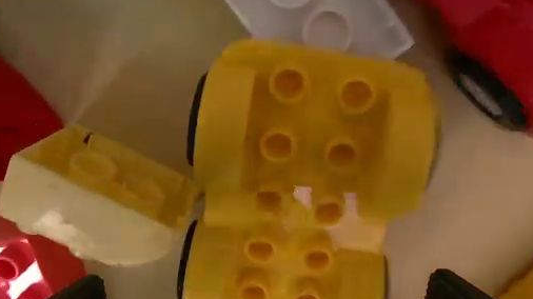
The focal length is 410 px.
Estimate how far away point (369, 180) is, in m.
0.10
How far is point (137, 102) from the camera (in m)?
0.13
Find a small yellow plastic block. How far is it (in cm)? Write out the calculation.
Location: (81, 190)
Endpoints: (12, 160), (177, 235)
Span in pixels = sqrt((177 - 12)^2 + (235 - 160)^2) = 181 px
True span: about 4.7 cm
Distance = focal length * true span / span in pixels = 410 * 4.7 / 181 = 10.6 cm
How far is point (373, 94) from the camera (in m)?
0.10
